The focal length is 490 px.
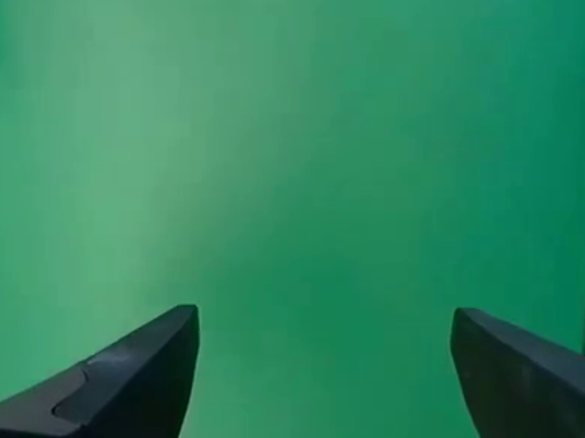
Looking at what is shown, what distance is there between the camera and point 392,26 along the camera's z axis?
0.762ft

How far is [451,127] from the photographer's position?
23.4 cm

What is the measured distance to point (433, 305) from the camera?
0.231m

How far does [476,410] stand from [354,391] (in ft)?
0.469

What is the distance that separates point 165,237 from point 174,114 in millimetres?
56

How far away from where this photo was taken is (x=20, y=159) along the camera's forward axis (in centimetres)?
21.4

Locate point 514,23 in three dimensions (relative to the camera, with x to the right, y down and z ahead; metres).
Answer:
(0.103, -0.091, 0.238)

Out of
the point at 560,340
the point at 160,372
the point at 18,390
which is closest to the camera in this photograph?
the point at 160,372

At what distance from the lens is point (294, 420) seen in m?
0.223

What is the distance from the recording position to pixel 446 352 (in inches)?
9.09

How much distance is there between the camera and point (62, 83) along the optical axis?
0.217m

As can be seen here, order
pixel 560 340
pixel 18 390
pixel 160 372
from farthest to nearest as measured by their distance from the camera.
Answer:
pixel 560 340 > pixel 18 390 > pixel 160 372

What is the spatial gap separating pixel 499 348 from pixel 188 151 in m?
0.169

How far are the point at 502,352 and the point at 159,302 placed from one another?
16.7 centimetres

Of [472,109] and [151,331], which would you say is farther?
[472,109]

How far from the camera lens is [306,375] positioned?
22.4 cm

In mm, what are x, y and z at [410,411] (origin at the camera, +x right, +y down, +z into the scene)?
(55, 91, 229)

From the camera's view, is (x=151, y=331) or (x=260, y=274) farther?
(x=260, y=274)

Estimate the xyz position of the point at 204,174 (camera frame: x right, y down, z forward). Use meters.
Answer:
(-0.040, -0.020, 0.222)

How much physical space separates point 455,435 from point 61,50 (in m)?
0.255

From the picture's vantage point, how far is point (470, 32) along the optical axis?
9.28 inches

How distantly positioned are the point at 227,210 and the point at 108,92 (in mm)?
75

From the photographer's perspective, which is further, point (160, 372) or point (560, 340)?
point (560, 340)
